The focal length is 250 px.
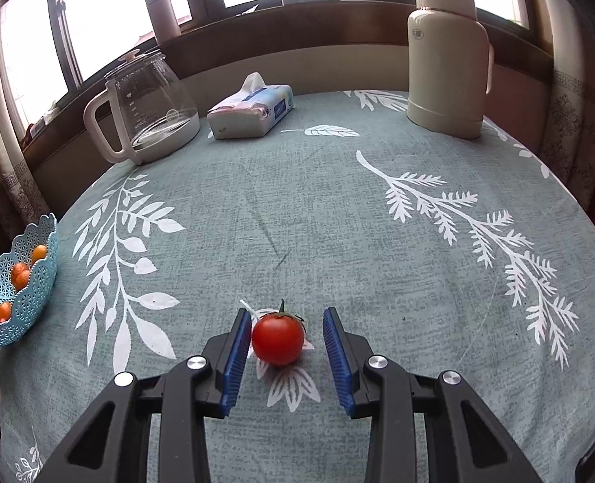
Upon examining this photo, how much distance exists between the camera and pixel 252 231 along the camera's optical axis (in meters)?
0.200

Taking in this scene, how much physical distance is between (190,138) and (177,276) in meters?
0.323

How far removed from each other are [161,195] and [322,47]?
1.541ft

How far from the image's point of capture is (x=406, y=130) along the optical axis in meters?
0.289

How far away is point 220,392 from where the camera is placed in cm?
6.6

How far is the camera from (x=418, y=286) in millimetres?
142

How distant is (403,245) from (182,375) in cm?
15.5

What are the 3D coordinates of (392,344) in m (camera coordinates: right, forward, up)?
(0.053, 0.121, -0.056)

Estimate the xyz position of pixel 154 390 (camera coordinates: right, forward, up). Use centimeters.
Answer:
(-4.8, 6.3, -5.0)

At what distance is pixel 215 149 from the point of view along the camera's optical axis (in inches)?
12.68

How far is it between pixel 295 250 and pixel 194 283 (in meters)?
0.078

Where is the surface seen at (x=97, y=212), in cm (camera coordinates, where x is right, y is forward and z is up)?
(-28.7, 27.4, 4.6)

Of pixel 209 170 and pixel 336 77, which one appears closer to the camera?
pixel 209 170

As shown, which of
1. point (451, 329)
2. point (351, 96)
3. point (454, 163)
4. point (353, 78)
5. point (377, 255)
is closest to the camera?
point (451, 329)

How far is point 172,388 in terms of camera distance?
2.36 inches

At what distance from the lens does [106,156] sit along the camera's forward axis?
1.045ft

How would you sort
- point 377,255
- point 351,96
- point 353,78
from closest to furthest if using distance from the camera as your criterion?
point 377,255, point 351,96, point 353,78

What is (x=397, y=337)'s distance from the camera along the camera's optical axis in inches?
4.87

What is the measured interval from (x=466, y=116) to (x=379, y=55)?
0.312m

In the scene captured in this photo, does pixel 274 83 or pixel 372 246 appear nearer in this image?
pixel 372 246

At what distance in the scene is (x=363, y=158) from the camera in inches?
9.64

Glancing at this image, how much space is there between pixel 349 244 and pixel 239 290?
8.2 cm

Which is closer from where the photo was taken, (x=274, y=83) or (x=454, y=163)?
(x=454, y=163)
